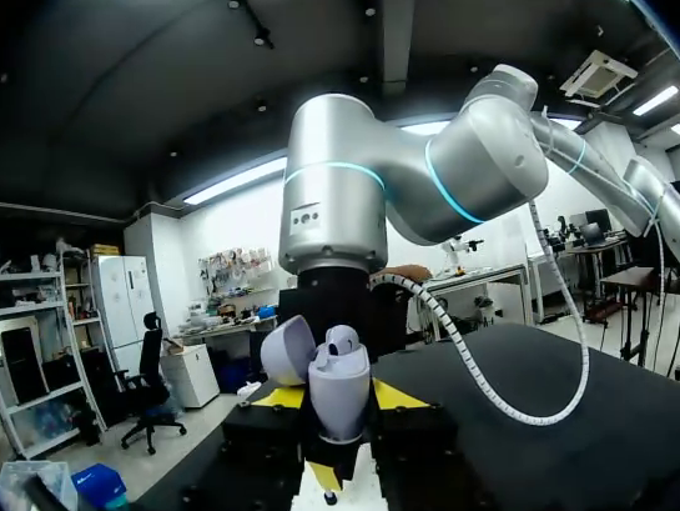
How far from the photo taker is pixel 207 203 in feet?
11.753

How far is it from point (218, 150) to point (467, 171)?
3.739m

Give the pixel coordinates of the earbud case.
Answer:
[340, 389]

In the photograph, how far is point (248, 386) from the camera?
214.2cm

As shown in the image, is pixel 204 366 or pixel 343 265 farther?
pixel 204 366

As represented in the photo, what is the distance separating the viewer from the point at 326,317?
0.622 feet

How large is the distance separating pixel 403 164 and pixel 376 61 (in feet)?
10.048

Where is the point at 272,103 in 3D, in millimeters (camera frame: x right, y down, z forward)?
(-841, -1936, 2848)

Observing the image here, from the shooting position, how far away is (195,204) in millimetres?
3493

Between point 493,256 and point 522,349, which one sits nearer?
point 522,349

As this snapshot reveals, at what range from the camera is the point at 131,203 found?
3011 millimetres

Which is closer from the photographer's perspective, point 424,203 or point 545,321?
point 424,203

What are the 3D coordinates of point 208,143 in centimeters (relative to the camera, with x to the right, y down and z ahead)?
(-182.3, -161.8, 313.8)

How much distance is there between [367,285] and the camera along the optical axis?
20.9 centimetres

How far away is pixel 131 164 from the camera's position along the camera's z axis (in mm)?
2787

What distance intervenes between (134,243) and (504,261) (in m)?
5.072

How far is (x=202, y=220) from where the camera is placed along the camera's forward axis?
3.580 m

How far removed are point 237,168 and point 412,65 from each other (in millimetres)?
2567
